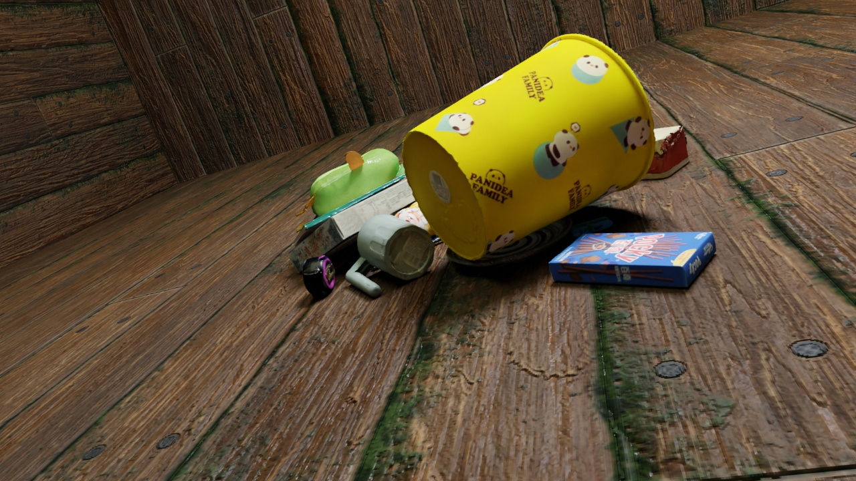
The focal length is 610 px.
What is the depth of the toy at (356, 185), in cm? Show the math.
Opposite edges: (296, 215), (398, 159)
Actual size ≈ 22.1 cm
Size in pixels = √((398 - 296)² + (215 - 159)²) = 116 px
Depth = focal length × actual size / size in pixels = 610 × 22.1 / 116 = 116.2 cm
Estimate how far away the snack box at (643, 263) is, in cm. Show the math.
Opposite edges: (551, 260), (710, 259)
Actual size ≈ 17.6 cm
Size in pixels = √((710 - 551)² + (260 - 259)²) = 159 px
Depth = focal length × actual size / size in pixels = 610 × 17.6 / 159 = 67.5 cm
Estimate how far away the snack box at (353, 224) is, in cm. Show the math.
Opposite edges: (290, 259), (409, 186)
Actual size ≈ 23.8 cm
Size in pixels = √((409 - 290)² + (259 - 186)²) = 140 px
Depth = focal length × actual size / size in pixels = 610 × 23.8 / 140 = 103.7 cm
